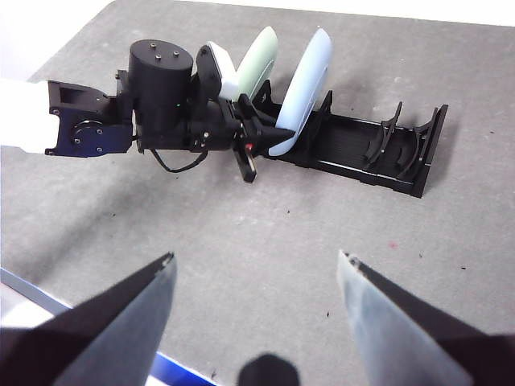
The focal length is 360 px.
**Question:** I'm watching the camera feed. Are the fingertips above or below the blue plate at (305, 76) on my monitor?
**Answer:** Below

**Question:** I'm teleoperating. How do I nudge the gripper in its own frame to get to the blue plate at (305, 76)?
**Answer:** 5.3 cm to the right, 4.2 cm up, 38.0 cm forward

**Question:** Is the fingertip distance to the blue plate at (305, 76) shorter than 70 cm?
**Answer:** Yes

